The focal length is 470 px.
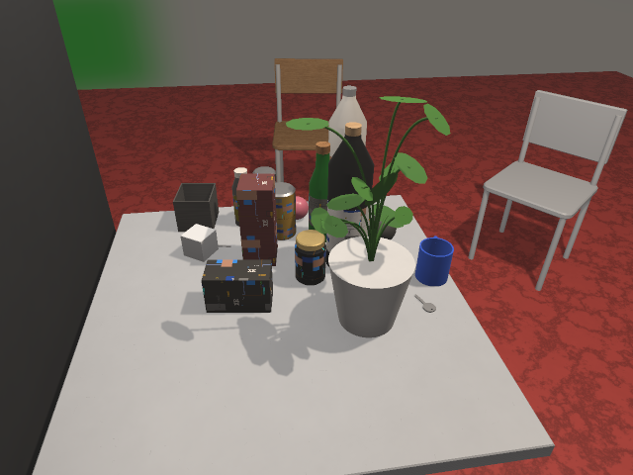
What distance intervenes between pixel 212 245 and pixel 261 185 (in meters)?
0.205

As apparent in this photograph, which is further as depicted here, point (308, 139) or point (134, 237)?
point (308, 139)

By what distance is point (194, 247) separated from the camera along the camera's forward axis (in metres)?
1.021

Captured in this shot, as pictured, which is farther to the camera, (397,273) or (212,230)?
(212,230)

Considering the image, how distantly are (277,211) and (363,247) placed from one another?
0.278 meters

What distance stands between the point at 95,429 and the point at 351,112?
2.562ft

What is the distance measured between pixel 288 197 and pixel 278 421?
491mm

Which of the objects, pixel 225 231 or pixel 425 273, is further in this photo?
pixel 225 231

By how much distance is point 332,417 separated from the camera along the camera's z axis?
28.24 inches

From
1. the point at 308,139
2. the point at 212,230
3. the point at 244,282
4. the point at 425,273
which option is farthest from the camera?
the point at 308,139

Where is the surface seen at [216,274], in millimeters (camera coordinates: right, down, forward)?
(-185, 68, 871)

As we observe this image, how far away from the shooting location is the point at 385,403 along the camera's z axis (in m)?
0.739

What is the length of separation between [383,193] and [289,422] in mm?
370

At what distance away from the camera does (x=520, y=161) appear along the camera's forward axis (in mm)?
2605

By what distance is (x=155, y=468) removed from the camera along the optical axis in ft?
2.126

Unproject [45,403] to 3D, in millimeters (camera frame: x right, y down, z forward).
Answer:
(-436, 266, 761)

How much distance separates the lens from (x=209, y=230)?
40.92 inches

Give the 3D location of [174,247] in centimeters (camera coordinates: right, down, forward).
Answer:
(-32.2, 2.4, 107.6)

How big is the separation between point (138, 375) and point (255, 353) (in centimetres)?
19.3

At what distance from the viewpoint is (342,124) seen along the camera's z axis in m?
1.063

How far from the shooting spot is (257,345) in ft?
2.737

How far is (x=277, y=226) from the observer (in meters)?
1.078

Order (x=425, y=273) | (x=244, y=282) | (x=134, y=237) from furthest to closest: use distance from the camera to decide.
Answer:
(x=134, y=237) > (x=425, y=273) > (x=244, y=282)
